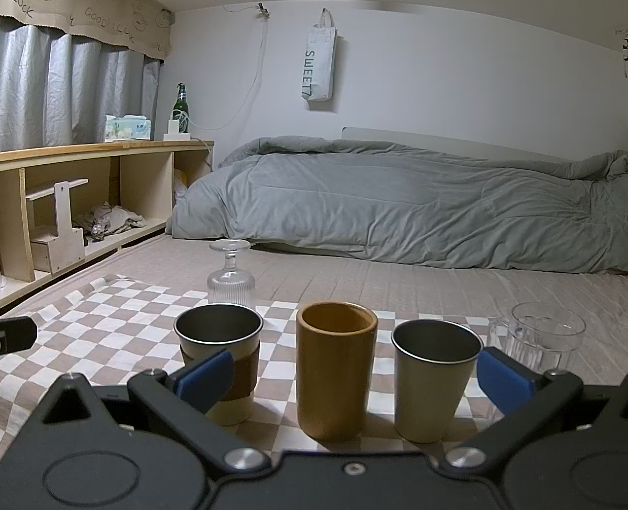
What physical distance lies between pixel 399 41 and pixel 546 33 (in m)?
0.683

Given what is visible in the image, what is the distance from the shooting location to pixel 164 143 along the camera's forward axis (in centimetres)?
120.2

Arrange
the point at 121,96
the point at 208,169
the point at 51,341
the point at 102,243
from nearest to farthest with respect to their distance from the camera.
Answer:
the point at 51,341
the point at 102,243
the point at 121,96
the point at 208,169

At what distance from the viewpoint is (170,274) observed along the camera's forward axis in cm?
90.9

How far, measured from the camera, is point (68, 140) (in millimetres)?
1060

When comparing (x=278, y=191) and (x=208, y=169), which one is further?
(x=208, y=169)

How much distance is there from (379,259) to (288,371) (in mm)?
771

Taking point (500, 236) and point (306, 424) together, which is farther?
point (500, 236)

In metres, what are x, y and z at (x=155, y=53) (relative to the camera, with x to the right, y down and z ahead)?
(-0.743, -0.903, 1.437)

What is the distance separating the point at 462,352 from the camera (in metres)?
0.329

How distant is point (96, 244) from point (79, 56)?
704 millimetres

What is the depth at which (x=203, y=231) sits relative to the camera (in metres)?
1.213

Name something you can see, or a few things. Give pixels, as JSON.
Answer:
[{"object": "bed", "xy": [579, 305]}]

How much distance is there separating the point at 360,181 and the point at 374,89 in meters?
0.473

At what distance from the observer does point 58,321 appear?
0.500 meters

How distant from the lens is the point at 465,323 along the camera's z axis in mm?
572

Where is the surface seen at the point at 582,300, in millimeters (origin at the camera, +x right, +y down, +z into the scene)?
(721, 126, 830)

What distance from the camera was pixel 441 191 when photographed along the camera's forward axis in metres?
1.241
